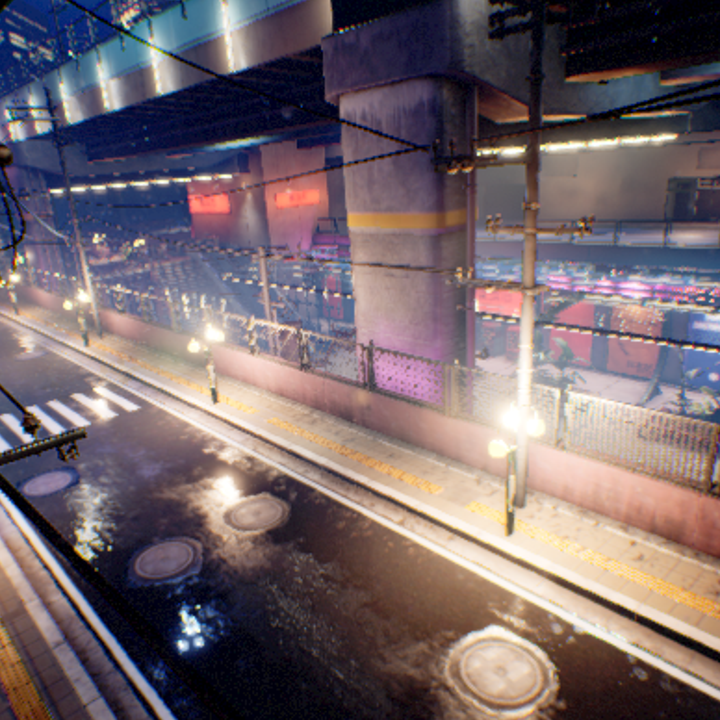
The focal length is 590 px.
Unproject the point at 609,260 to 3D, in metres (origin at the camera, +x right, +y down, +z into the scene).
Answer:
(13.30, -5.23, 33.35)

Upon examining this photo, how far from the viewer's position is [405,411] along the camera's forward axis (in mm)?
13854

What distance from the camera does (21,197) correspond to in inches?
888

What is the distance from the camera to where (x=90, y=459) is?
579 inches

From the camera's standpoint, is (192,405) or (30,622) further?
(192,405)

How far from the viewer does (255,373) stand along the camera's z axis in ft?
60.0

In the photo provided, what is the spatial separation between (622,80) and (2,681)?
1963 cm

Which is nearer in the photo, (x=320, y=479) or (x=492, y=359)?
(x=320, y=479)

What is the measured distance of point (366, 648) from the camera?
833 cm

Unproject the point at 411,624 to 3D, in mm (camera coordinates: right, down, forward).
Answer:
(735, 3981, 8765)

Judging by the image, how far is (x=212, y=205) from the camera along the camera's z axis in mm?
52341

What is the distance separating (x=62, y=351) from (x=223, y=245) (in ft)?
94.6

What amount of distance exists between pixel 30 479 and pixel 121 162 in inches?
1217

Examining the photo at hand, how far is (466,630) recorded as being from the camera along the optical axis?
862 centimetres

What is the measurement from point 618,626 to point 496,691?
2226 millimetres

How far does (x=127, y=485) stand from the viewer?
43.6 ft

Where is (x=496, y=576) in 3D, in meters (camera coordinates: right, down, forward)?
(2.20, 3.58, 9.75)

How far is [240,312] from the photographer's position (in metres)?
45.6

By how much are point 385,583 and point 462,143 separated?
9.73 meters

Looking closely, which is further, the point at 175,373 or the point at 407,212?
the point at 175,373

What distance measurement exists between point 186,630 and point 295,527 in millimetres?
3036

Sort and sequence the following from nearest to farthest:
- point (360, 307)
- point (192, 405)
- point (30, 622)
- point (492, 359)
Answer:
point (30, 622), point (360, 307), point (192, 405), point (492, 359)

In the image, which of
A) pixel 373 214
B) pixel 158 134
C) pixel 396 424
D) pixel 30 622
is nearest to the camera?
pixel 30 622
